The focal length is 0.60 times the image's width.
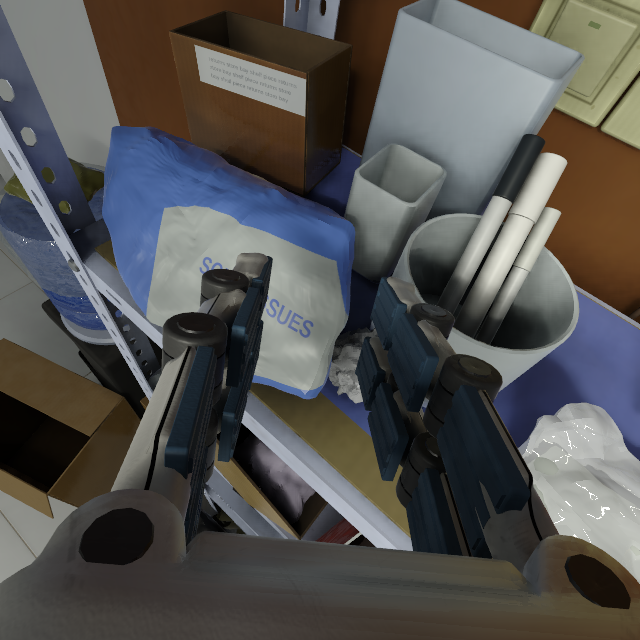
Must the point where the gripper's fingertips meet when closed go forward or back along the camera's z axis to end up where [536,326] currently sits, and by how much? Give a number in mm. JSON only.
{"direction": "forward", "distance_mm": 120}

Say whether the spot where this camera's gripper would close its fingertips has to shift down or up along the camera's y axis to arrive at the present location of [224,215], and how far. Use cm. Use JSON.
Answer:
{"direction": "up", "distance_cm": 7.8}

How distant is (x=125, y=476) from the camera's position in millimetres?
60

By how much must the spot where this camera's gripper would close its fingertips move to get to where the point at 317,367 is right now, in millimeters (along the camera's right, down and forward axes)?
(-1, 20, 89)

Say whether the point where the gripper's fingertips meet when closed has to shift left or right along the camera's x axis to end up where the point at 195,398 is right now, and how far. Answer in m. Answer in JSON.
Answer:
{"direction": "left", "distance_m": 0.022}

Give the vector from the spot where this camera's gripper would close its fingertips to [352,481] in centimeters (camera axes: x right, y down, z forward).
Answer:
(2.1, 9.3, 9.9)

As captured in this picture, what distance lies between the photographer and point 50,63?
0.905 m

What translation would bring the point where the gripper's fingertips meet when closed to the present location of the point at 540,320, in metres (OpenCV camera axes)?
(0.150, -0.008, 0.116)

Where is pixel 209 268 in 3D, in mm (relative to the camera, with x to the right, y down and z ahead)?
(-72, -34, 258)

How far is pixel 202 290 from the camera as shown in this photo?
0.400 feet

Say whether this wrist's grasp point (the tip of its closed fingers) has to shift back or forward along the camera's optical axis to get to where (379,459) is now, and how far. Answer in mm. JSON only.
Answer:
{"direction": "back", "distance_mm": 21}

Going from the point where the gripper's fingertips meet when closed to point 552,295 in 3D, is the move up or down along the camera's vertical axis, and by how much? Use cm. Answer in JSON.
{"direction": "up", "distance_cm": 2.4}

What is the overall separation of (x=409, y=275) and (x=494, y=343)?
0.442ft

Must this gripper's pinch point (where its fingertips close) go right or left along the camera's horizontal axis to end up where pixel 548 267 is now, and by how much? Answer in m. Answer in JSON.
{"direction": "right", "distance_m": 0.150}

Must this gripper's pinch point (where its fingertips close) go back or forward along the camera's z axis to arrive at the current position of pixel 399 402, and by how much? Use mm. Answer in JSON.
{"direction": "back", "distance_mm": 18}

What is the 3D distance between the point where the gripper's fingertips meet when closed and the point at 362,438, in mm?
138

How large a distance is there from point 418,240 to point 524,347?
10.7 centimetres

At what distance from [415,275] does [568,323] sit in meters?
0.113

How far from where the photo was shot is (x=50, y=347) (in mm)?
1733

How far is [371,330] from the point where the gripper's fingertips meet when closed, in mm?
132
